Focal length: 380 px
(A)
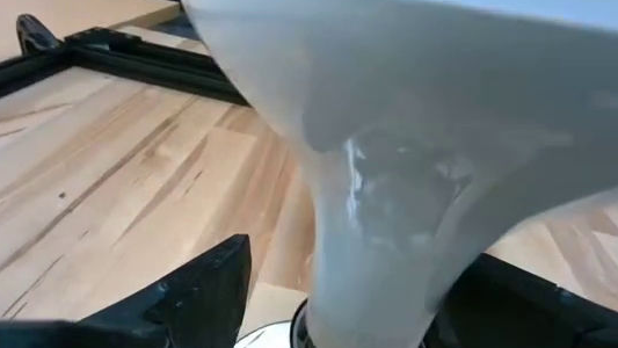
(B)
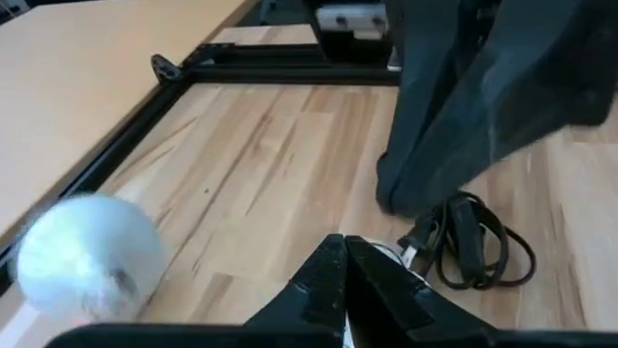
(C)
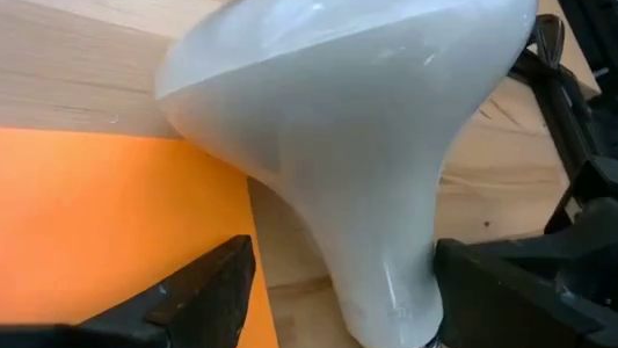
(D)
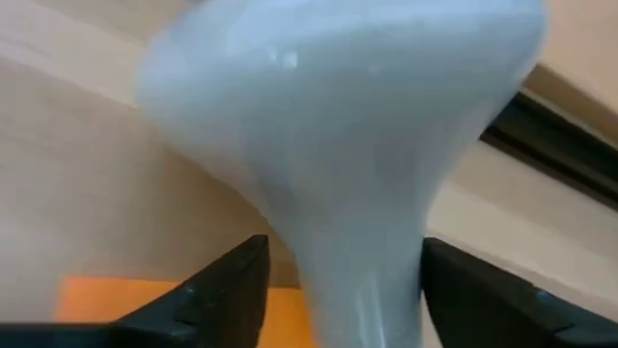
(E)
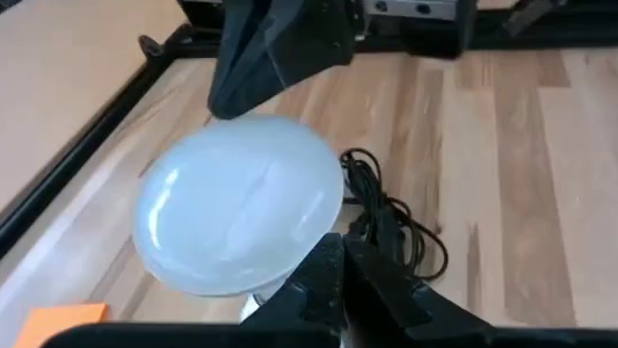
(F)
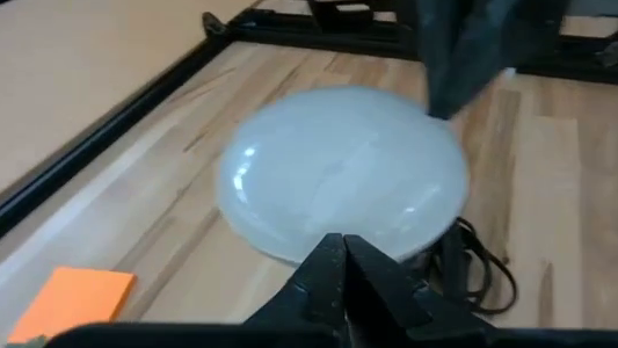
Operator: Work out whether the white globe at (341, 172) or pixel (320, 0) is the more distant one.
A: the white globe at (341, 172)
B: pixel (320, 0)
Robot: B
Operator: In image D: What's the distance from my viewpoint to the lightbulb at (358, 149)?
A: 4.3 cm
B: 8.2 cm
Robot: B
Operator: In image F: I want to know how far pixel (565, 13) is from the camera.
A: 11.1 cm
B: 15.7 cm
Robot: B
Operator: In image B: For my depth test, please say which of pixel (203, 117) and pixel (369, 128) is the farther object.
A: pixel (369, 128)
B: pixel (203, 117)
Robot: B
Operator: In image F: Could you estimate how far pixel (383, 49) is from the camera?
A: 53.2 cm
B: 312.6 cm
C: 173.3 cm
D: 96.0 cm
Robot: A
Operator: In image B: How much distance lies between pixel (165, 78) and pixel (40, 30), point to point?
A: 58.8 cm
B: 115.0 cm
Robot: A
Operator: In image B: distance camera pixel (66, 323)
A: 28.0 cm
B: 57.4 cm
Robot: A
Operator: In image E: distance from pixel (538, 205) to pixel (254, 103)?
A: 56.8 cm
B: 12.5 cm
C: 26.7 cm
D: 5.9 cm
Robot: C
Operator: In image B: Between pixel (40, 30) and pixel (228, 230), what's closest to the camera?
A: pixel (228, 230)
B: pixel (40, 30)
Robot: A
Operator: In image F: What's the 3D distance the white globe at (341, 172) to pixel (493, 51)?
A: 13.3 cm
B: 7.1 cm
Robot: B
